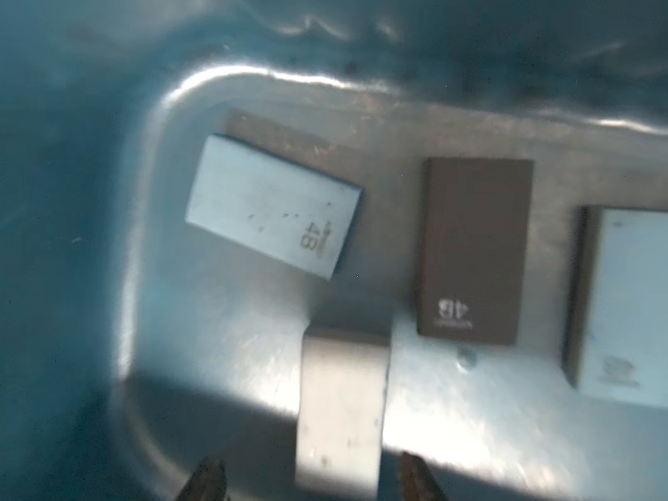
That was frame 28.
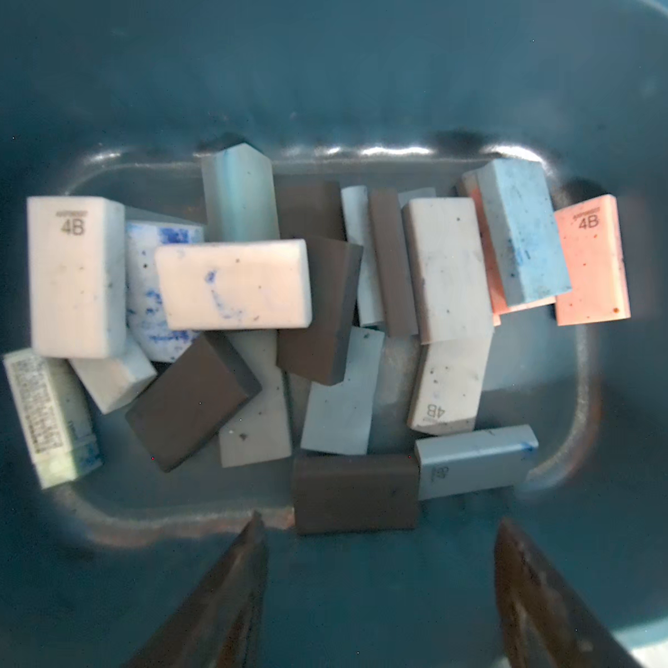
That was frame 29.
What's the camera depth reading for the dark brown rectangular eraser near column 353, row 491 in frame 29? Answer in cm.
Depth: 13.2 cm.

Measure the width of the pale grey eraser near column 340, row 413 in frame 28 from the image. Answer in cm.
Somewhere near 2.4 cm.

